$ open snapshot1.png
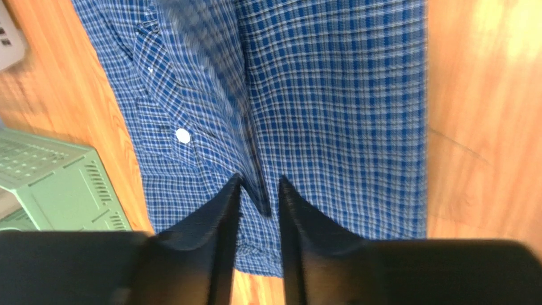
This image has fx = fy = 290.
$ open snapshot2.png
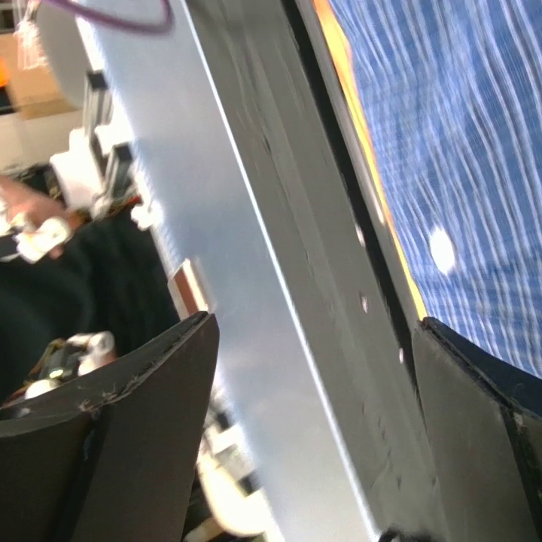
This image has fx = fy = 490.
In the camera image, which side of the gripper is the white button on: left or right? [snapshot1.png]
left
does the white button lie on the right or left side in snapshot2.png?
right
